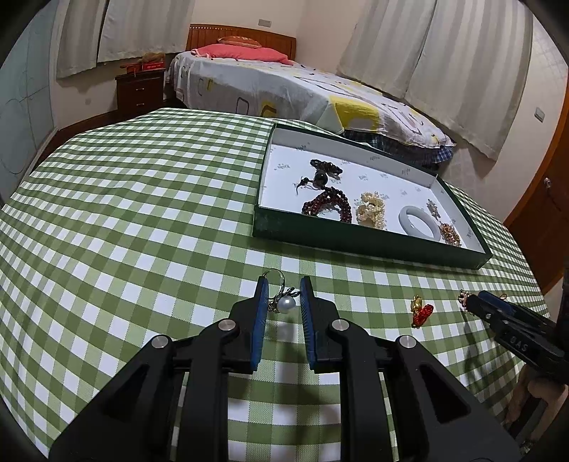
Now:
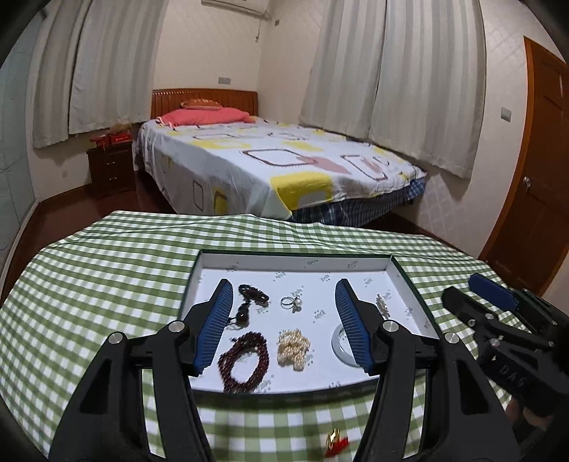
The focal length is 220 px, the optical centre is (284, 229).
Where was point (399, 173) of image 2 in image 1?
[431, 135]
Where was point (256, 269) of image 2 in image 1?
[324, 153]
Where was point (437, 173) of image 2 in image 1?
[465, 147]
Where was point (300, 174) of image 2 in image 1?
[352, 100]
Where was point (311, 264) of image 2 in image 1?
[373, 161]
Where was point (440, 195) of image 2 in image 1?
[465, 169]
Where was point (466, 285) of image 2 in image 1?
[491, 230]
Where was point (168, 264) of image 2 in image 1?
[234, 137]
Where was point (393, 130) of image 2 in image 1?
[430, 96]
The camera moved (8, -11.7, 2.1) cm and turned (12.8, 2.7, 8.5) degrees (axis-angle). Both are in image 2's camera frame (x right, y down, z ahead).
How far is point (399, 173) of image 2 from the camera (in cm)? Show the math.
Same point in image 1: (431, 135)
Lens distortion: too large to triangulate
Depth ≈ 115.3 cm
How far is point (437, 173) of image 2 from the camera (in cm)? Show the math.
Same point in image 1: (465, 147)
Lens distortion: too large to triangulate
Depth ≈ 134.5 cm
